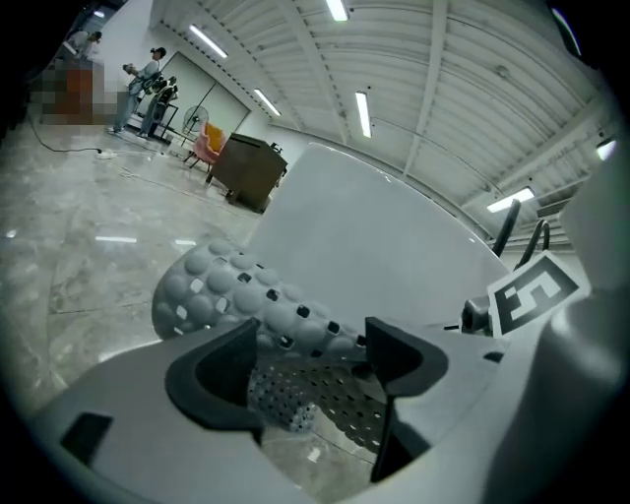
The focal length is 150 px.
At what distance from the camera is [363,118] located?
2.341 m

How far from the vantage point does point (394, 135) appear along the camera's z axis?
265.8cm

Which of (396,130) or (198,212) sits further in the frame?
(396,130)

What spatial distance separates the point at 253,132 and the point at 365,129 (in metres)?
4.392

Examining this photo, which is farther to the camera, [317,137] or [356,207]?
[317,137]

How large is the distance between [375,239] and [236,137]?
2158 millimetres

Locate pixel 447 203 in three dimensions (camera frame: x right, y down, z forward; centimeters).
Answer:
(366.6, -126.0, 316.2)

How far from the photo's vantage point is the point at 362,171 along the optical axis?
12.20 inches

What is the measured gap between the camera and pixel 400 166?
135.06 inches

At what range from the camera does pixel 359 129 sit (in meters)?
3.205

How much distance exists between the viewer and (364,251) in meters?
0.307

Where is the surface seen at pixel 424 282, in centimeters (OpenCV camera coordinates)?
(22.9, 6.8, 26.1)

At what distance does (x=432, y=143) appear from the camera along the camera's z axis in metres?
2.071

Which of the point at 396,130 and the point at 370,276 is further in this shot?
the point at 396,130

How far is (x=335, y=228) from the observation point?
33.2 centimetres

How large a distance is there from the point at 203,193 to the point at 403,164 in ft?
14.841

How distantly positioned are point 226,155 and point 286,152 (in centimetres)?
411.0
